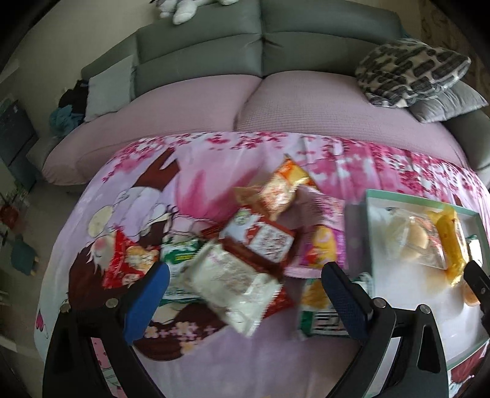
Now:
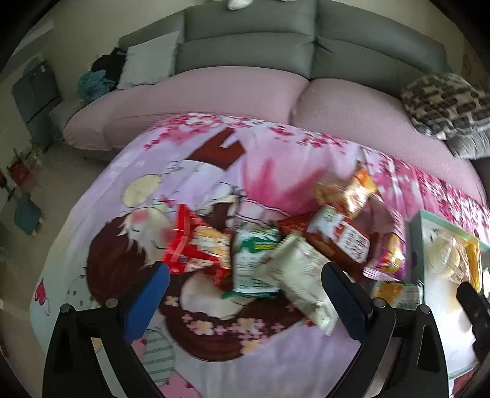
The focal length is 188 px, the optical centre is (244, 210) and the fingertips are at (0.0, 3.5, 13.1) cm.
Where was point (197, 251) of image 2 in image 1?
[129, 267]
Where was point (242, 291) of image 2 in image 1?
[170, 298]
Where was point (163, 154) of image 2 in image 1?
[116, 184]
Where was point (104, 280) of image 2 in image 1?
[81, 301]
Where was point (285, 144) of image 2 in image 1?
[218, 153]
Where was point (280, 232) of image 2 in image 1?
[201, 241]
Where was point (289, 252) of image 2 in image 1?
[201, 260]
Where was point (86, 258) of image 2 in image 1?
[67, 285]
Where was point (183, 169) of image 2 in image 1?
[130, 196]
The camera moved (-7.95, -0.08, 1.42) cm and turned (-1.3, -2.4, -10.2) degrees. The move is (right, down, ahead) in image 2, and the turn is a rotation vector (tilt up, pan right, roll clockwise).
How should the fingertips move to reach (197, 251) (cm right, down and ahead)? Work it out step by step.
Match in image 1: (129, 267)
Lens distortion: too large to triangulate
Depth ≈ 15.1 cm
Right of the camera ≈ -3.9 cm
Down from the camera ≈ 3.4 cm
Offset = (right, down, depth) - fingertips = (-3.9, 3.4, 15.1) - (0.0, 3.5, 13.1) = (-3.9, -0.1, 2.0) cm
Would closing now pinch that exact spot? no
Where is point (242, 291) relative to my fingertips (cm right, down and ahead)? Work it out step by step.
Match in image 1: (170, 298)
Lens distortion: too large to triangulate
Depth ≈ 15.1 cm
Right of the camera ≈ -0.1 cm
Down from the camera ≈ 7.0 cm
Offset = (right, down, depth) - fingertips = (-0.1, 7.0, 15.1) - (0.0, 3.5, 13.1) = (-0.1, 3.5, 2.0) cm
Would closing now pinch that exact spot? no
